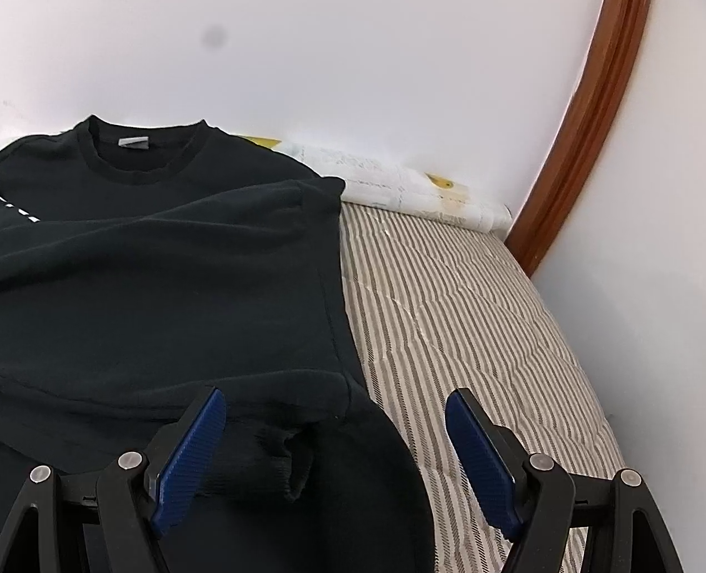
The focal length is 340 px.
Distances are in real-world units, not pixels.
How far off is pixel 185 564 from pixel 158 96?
19.45 inches

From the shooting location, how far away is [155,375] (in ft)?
0.549

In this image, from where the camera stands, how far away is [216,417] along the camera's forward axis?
9.6 cm

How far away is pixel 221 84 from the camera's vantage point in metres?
0.378

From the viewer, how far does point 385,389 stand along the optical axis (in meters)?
0.241

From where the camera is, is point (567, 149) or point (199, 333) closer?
point (199, 333)

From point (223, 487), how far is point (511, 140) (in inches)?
24.51

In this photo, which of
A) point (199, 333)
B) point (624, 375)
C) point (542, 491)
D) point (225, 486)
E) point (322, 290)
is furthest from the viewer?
point (624, 375)

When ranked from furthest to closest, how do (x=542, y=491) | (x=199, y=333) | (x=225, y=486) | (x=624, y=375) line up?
1. (x=624, y=375)
2. (x=199, y=333)
3. (x=225, y=486)
4. (x=542, y=491)

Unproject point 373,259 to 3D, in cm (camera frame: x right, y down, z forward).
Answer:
(2.1, -2.8, 35.0)

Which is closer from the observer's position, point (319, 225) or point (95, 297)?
point (95, 297)

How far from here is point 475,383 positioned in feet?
0.869

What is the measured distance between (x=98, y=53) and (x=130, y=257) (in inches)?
13.50

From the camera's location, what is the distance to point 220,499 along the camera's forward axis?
0.136 metres

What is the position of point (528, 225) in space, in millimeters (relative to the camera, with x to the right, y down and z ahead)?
(310, -110, 548)

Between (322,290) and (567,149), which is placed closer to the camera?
(322,290)

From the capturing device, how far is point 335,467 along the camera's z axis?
0.162 metres

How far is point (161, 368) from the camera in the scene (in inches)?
6.77

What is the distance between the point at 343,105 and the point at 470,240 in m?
0.262

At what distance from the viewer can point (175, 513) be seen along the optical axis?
5.8cm

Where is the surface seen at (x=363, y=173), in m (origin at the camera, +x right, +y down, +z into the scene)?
(0.015, -0.151, 0.446)

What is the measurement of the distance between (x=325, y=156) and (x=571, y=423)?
16.95 inches

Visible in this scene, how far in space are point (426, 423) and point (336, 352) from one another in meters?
0.082
